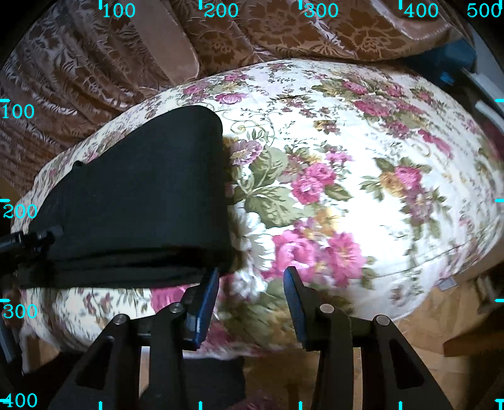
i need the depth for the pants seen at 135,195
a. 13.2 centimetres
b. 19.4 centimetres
a. 13.2 centimetres
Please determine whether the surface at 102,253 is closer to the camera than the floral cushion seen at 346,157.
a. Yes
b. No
a. Yes
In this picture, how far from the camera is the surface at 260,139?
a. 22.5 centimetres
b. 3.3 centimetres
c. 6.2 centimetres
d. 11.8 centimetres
a. 22.5 centimetres
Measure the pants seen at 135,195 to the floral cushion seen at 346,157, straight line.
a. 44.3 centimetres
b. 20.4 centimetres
b. 20.4 centimetres
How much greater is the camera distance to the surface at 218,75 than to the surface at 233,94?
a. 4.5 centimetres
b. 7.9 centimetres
b. 7.9 centimetres
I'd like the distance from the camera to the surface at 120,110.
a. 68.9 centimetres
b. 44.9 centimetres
b. 44.9 centimetres
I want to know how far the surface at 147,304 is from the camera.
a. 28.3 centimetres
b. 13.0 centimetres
b. 13.0 centimetres
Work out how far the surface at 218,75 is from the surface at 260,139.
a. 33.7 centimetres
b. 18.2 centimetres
a. 33.7 centimetres
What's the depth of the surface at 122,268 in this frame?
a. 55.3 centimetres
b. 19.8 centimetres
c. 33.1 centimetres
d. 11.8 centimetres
d. 11.8 centimetres
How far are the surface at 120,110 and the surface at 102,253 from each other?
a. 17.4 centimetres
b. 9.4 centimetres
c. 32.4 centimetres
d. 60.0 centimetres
d. 60.0 centimetres
